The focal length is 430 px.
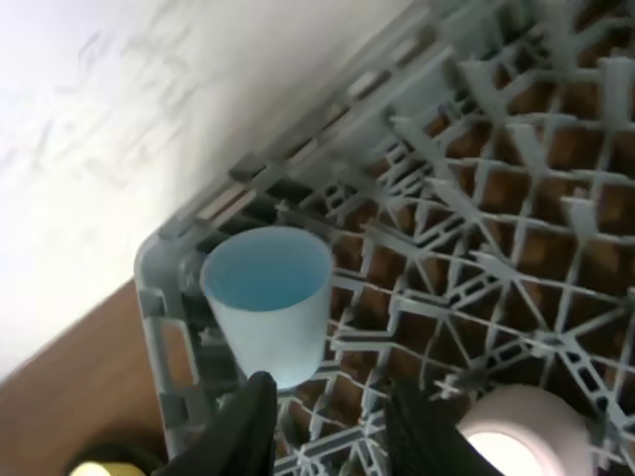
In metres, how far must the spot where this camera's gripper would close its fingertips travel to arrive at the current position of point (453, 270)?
0.241

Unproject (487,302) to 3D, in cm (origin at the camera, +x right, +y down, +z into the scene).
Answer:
(12.1, 4.5, 30.1)

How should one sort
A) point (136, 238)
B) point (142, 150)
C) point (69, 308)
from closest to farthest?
point (142, 150)
point (136, 238)
point (69, 308)

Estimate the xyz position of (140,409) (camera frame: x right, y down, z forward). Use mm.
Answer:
(-211, 206, 519)

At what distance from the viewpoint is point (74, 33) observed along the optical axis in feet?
0.942

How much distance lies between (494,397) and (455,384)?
0.157 ft

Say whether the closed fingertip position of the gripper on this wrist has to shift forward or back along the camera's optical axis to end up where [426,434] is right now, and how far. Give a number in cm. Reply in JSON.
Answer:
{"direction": "back", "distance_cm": 3.0}

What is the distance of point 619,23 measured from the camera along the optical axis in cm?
28.4

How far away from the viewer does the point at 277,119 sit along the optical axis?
42.3 centimetres

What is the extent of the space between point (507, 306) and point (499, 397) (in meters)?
0.069

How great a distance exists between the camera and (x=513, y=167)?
308 millimetres

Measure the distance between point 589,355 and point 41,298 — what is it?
0.595 m

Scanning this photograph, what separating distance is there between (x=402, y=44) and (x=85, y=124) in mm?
258

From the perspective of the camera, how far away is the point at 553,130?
0.965 feet

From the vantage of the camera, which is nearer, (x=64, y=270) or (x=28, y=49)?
(x=28, y=49)

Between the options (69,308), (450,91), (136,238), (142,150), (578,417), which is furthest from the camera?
(69,308)

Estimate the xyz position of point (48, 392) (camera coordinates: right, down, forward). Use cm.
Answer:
(-40.0, 23.0, 64.5)

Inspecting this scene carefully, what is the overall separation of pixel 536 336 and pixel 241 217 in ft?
0.852

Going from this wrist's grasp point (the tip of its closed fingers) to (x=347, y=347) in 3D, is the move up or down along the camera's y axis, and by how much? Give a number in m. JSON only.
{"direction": "down", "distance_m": 0.054}

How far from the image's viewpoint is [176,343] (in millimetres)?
375

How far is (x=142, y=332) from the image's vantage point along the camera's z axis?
55.1 cm

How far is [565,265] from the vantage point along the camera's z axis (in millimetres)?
281

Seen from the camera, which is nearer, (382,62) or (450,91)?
(382,62)

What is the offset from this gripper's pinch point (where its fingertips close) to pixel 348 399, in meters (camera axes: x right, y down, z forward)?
(0.024, 0.099, 0.257)

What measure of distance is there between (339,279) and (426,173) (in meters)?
0.114

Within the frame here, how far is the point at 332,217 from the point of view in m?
0.388

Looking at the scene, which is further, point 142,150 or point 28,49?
point 142,150
